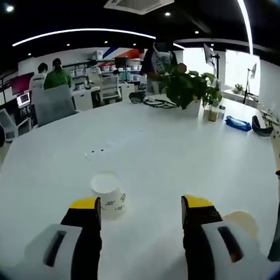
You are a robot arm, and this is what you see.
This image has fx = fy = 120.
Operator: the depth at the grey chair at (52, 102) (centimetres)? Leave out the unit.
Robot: 103.1
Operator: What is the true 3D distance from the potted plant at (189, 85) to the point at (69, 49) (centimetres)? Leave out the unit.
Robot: 518.7
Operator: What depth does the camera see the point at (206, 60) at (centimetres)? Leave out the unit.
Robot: 139.3
